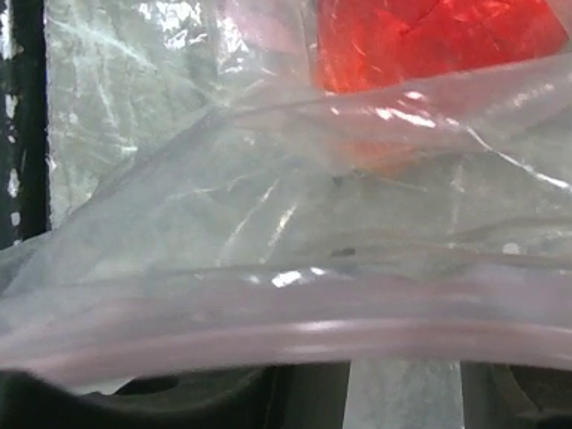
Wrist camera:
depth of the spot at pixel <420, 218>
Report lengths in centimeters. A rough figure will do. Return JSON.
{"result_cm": 14}

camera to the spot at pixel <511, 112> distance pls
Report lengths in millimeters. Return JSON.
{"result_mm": 127}

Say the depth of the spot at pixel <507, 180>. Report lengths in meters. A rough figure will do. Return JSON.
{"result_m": 0.13}

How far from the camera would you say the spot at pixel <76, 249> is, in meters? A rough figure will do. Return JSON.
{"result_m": 0.20}

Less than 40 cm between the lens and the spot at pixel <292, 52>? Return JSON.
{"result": true}

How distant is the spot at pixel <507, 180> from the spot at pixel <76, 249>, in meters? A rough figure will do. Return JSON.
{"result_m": 0.12}

